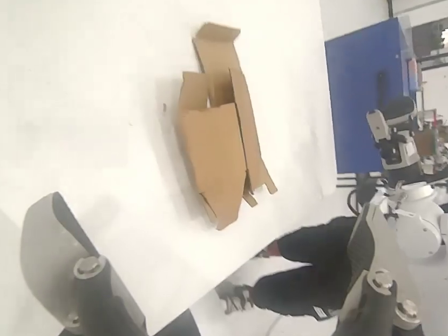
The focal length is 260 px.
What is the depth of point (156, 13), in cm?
25.1
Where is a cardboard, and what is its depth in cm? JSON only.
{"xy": [217, 122], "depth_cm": 27.0}
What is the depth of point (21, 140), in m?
0.165
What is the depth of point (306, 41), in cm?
53.7
